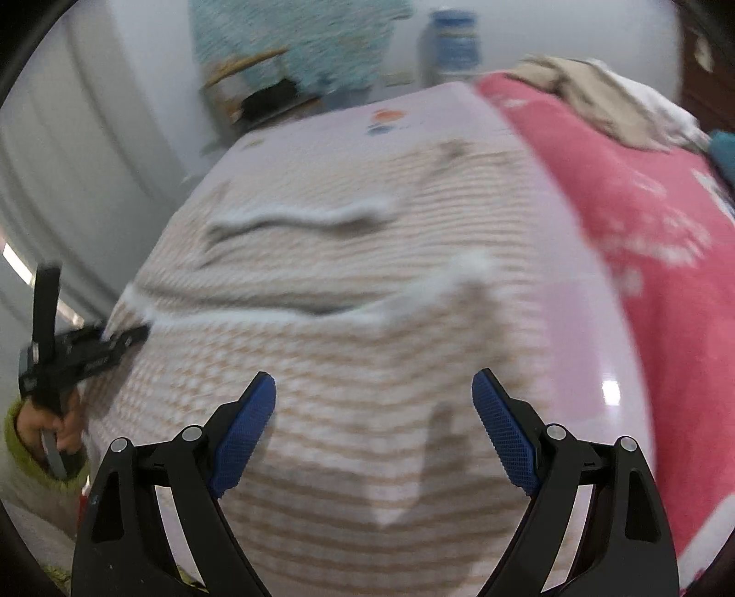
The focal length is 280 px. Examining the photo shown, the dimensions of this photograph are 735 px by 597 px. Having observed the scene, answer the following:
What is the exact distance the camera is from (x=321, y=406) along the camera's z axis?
148 millimetres

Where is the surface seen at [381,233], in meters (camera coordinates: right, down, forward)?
(0.005, -0.049, 0.198)

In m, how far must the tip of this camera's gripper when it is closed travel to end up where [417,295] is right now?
0.050

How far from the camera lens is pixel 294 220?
0.219m

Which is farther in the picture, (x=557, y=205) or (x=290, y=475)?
(x=557, y=205)

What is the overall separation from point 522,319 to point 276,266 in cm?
17.2

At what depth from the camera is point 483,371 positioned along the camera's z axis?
0.103 metres

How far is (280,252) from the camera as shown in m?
0.212

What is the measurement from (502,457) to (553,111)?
44.2cm

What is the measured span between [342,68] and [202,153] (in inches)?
38.87

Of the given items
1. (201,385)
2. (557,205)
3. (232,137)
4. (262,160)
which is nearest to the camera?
(201,385)

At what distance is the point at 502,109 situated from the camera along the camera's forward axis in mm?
343

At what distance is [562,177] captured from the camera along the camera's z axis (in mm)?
231

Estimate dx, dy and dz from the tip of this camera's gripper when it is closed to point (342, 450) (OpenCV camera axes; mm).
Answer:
(-19, 43, 6)

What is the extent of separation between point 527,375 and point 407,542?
98 millimetres

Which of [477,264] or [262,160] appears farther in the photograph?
[262,160]

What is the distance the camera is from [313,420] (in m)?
0.144

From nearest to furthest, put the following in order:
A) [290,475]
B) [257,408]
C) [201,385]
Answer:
1. [257,408]
2. [290,475]
3. [201,385]

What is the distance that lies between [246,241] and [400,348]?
0.165 meters

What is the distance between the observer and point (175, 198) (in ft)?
4.411

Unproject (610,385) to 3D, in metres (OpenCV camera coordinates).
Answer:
(0.151, 0.054, 0.128)

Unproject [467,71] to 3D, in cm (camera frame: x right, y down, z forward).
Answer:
(49.3, -123.2, 106.8)

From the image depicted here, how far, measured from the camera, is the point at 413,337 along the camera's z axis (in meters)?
0.144

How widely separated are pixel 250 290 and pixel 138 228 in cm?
147.7

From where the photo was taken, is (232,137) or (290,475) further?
(232,137)

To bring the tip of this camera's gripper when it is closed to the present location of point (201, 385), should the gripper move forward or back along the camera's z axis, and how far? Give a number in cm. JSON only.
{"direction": "forward", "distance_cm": 3.6}

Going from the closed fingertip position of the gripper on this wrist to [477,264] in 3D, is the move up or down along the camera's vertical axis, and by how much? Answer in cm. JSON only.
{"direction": "up", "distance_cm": 5.7}
